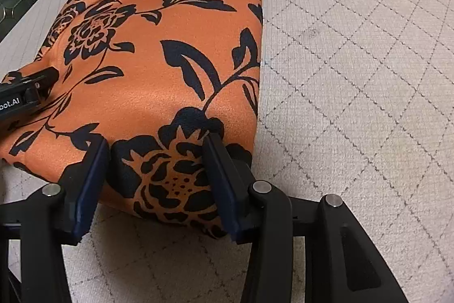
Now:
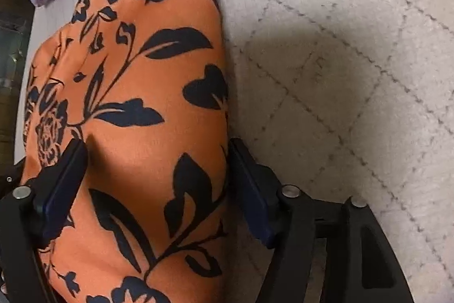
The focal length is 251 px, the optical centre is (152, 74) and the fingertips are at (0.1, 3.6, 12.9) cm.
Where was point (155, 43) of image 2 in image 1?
out of view
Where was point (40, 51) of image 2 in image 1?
out of view
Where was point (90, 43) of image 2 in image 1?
out of view
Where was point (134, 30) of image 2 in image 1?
out of view
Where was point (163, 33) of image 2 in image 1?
out of view
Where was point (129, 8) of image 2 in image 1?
out of view
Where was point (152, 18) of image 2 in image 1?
out of view
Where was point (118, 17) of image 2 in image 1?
out of view
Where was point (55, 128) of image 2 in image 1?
[113, 18]
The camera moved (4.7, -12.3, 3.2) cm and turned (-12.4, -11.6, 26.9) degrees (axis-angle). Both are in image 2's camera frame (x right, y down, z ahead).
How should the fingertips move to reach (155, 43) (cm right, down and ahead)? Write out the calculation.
In image 1: out of view, so can't triangulate
Depth ≈ 12.0 cm
Right of the camera = (x - centre x) · depth / focal length = (155 - 152) · 12.0 / 251 = 0.1 cm
Down from the camera = (y - centre y) · depth / focal length = (43 - 74) · 12.0 / 251 = -1.5 cm
From the fingertips = (right, down, depth) - fingertips = (0.1, -1.5, 12.0) - (0.1, 3.6, 12.9) = (0.0, -5.1, -0.9) cm
Between the fingers? no
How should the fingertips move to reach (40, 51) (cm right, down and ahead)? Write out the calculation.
In image 1: out of view, so can't triangulate
Depth ≈ 26.3 cm
Right of the camera ≈ -12.7 cm
Down from the camera ≈ -2.6 cm
From the fingertips = (right, down, depth) - fingertips = (-12.7, -2.6, 26.3) - (0.1, 3.6, 12.9) = (-12.8, -6.2, 13.4) cm
Between the fingers? no
